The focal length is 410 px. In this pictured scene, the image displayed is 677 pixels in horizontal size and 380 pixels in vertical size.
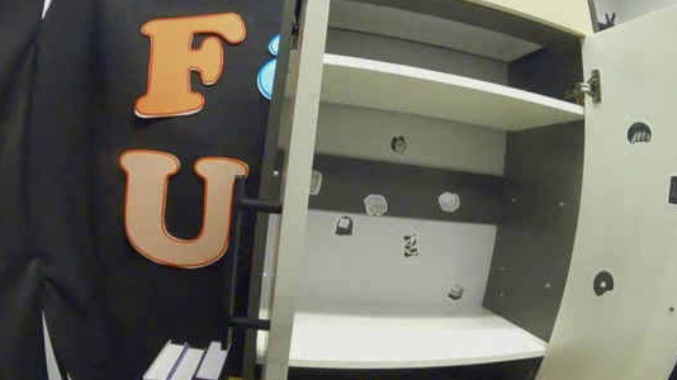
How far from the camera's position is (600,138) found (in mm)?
558

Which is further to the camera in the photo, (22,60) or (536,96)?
(22,60)

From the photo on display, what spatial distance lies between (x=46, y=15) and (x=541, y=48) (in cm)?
126.1

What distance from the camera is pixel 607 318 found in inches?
19.32

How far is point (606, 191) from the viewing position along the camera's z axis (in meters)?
0.540

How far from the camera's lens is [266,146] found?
0.506m

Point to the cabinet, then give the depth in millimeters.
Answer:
(426, 160), 852 millimeters

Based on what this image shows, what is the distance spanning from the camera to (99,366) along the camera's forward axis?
3.076 ft

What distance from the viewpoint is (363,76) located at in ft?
1.820

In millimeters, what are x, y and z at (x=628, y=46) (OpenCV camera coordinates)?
(461, -250, 478)

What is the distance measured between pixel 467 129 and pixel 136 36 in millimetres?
876

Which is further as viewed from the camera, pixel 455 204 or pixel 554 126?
pixel 455 204

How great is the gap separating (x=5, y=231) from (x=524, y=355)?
1139 mm

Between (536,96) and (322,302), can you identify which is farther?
(322,302)

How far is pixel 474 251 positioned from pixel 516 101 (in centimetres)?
43.5

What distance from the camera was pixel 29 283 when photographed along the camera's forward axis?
80.1 cm

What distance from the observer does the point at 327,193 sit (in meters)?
0.813

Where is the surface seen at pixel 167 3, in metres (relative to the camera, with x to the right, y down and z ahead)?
(-0.450, -0.583, 0.924)
